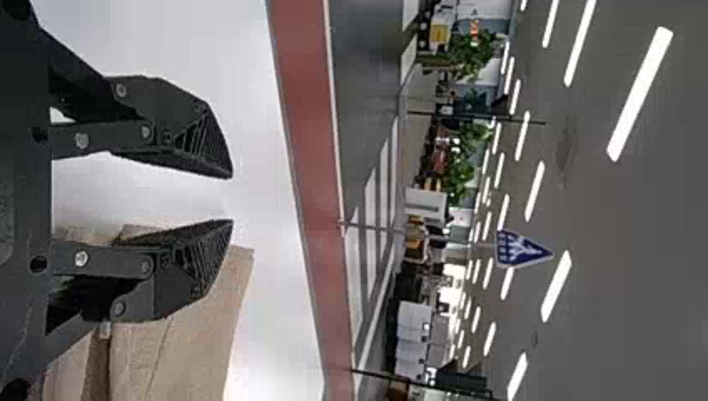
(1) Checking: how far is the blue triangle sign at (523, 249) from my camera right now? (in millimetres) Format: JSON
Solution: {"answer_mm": 3205}
